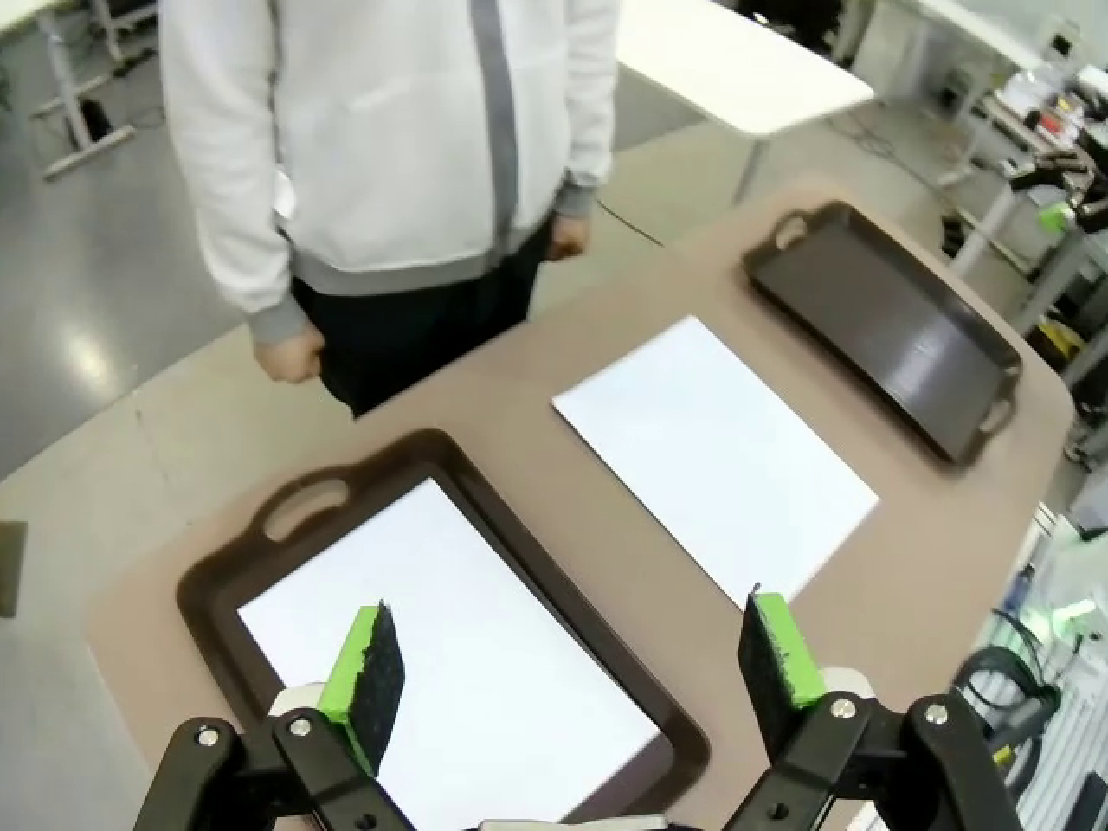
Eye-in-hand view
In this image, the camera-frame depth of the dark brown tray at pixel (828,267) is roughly 0.788 metres.
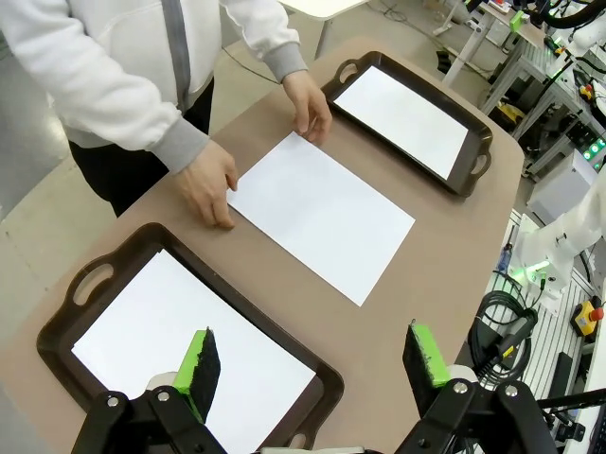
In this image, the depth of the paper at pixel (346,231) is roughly 0.588 metres.
